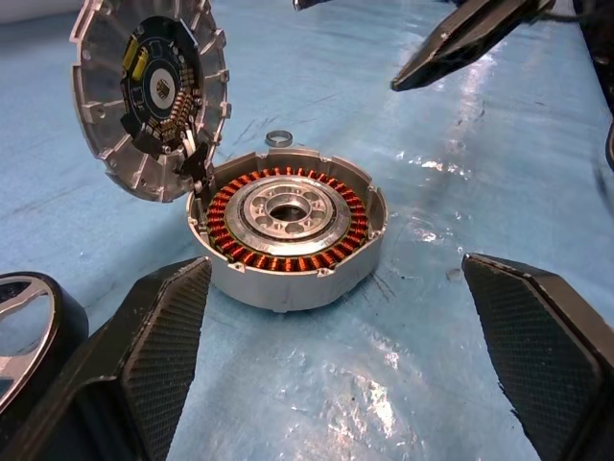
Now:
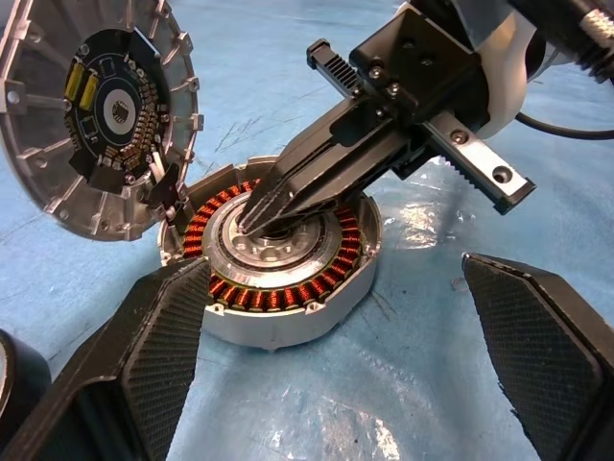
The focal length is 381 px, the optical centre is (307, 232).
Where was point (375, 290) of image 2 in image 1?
[376, 274]
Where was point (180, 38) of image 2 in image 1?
[216, 34]
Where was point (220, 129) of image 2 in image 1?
[239, 124]
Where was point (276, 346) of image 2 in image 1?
[287, 309]
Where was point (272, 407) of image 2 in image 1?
[278, 365]
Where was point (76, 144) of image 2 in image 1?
[126, 108]
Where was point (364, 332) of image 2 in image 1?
[364, 309]
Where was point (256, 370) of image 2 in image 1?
[265, 333]
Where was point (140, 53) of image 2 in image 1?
[183, 41]
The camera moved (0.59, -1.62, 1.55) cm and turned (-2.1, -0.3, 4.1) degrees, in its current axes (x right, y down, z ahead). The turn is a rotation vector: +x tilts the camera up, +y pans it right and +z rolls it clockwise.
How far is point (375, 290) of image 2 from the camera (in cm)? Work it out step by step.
Same point in image 1: (376, 274)
Lens distortion: small
Without the rotation = (376, 274) rotated by (2.1, 0.3, -4.1) degrees = (380, 255)
Parallax in y = 255 - 290 = -35 px
Pixels from centre = 255 - 232 = 23 px
Depth = (focal length · move down - pixels from centre · move ahead) / parallax = (381 · (-1.62) - 23 · 1.55) / (-35) = (-617.22 - 35.65) / (-35) = -652.87 / (-35) = 18.7 cm
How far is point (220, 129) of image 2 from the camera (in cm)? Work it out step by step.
Same point in image 1: (239, 124)
Lens distortion: small
Without the rotation = (239, 124) rotated by (2.1, 0.3, -4.1) degrees = (232, 114)
Parallax in y = 114 - 129 = -15 px
Pixels from centre = 114 - 232 = -118 px
Depth = (focal length · move down - pixels from centre · move ahead) / parallax = (381 · (-1.62) - (-118) · 1.55) / (-15) = (-617.22 - (-182.9)) / (-15) = -434.32 / (-15) = 29.0 cm
